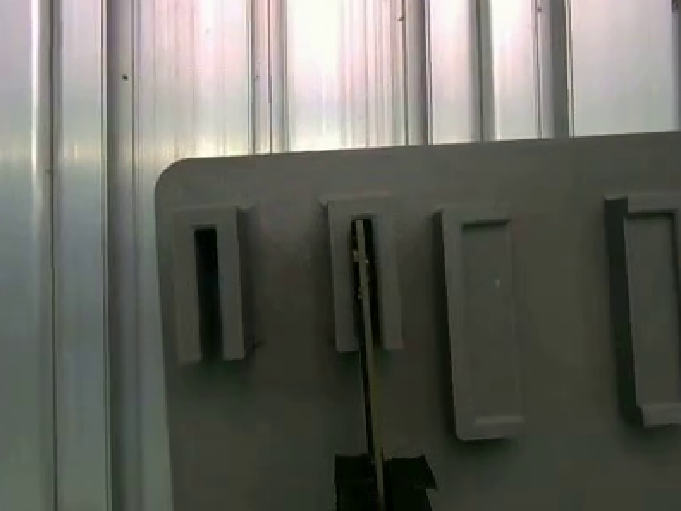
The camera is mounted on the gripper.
the ram at pixel (x=367, y=317) camera range	0.163 metres
point (x=619, y=0) distance from viewpoint	0.190 metres
dist point (x=195, y=246) to the ram at pixel (x=367, y=317)	0.044 metres
point (x=109, y=430) depth	0.188 metres
point (x=195, y=246) range from camera	0.160 metres
